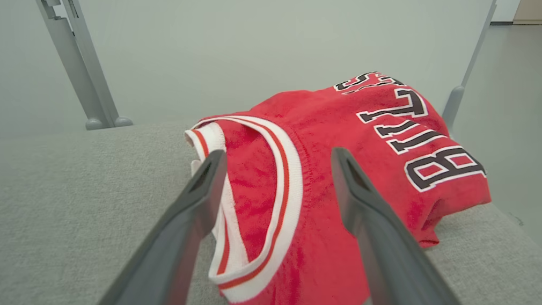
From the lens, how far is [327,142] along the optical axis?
0.188 metres

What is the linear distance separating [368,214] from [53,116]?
76.6cm

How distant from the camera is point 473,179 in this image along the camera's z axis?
7.02 inches

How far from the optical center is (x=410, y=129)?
199 millimetres

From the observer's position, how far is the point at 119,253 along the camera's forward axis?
0.199 meters

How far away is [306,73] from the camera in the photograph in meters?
0.644

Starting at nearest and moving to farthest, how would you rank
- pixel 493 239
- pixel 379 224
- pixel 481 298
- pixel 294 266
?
1. pixel 379 224
2. pixel 294 266
3. pixel 481 298
4. pixel 493 239

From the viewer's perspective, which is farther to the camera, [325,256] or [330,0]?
[330,0]

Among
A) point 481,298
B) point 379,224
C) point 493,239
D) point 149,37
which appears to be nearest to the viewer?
point 379,224

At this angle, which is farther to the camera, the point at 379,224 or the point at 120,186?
the point at 120,186

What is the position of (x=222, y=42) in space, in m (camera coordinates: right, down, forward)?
(-0.103, -0.240, 0.568)

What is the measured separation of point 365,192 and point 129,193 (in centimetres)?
23.0

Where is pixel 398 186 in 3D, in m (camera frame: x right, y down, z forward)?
(0.087, 0.023, 0.179)

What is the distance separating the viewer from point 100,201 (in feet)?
0.781

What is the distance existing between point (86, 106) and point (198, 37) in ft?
1.041

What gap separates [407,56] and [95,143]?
69.8 centimetres

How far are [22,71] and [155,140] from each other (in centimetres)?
47.3

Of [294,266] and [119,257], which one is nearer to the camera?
[294,266]

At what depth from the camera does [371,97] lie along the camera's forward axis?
0.212 m

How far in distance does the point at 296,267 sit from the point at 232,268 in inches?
1.43

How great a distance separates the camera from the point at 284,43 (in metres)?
0.589

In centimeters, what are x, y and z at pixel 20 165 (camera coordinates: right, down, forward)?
(-27.4, 1.5, 28.3)

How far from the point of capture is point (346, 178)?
9.1 centimetres
